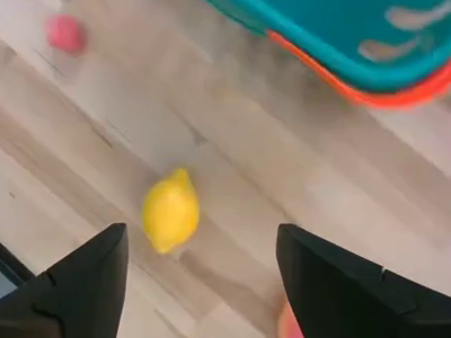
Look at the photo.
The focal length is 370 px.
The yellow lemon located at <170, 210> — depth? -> The camera is 10.1 in from the yellow lemon located at <170, 210>.
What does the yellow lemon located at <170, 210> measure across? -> 1.7 in or so.
